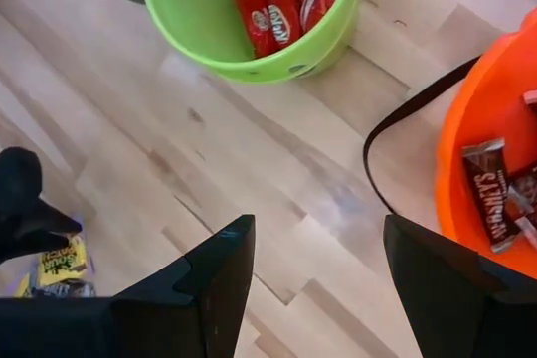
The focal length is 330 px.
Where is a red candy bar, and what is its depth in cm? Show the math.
Position in the image: (262, 31)
Endpoints: (246, 29), (270, 21)
Size in pixels = √((270 - 246)² + (29 - 21)²) = 25 px
True size ≈ 2.2 cm
Depth = focal length × true size / size in pixels = 330 × 2.2 / 25 = 29.0 cm
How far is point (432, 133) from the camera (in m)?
0.27
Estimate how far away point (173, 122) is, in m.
0.35
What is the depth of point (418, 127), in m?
0.28
